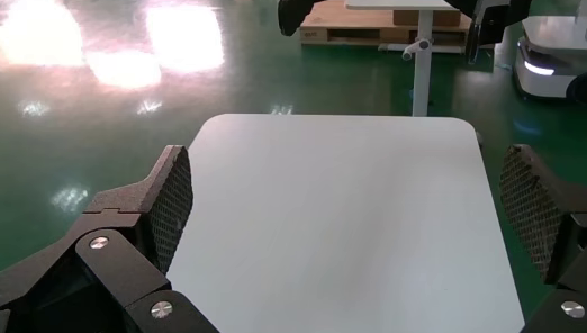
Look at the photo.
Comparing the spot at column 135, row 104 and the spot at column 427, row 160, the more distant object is the spot at column 135, row 104.
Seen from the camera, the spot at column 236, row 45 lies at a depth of 3.08 meters.
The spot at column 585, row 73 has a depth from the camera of 1.82 meters.
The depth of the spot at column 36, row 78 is 2.75 meters.
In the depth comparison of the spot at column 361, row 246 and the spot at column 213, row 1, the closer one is the spot at column 361, row 246.
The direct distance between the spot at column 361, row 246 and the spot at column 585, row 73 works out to 1.59 meters.
